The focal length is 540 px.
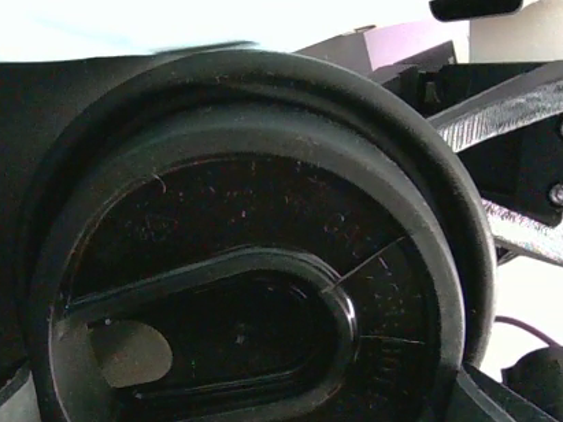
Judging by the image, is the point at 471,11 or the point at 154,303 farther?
the point at 471,11

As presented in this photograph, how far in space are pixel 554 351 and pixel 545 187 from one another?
0.893 feet

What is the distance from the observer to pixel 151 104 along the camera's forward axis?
91 mm

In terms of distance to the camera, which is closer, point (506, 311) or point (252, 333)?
point (252, 333)

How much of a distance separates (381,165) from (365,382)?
3.7 centimetres

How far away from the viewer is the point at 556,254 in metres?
0.179

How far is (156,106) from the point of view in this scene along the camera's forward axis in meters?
0.090

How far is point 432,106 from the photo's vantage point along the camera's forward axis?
231mm

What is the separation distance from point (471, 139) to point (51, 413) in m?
0.134

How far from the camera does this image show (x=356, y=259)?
0.288 ft

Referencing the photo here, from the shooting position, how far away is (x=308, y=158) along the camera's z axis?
7.9 centimetres

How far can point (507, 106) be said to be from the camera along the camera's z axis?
0.544 feet

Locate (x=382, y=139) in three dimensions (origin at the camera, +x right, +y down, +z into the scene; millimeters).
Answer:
(17, -12, 93)

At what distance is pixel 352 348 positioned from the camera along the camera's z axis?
9.0 centimetres

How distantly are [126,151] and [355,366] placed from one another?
52mm

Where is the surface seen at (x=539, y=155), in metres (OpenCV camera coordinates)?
(0.084, -0.018, 0.181)

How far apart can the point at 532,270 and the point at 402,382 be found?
69.1 cm

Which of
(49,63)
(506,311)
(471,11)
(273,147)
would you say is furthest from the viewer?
(506,311)

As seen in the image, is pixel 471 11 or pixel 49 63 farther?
pixel 471 11

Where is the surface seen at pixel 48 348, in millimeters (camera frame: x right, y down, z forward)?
(-37, 22, 83)

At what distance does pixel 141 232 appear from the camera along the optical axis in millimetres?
85

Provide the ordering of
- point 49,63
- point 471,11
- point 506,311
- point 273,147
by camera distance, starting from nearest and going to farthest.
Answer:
point 273,147 → point 49,63 → point 471,11 → point 506,311

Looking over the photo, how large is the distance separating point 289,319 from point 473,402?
31 millimetres
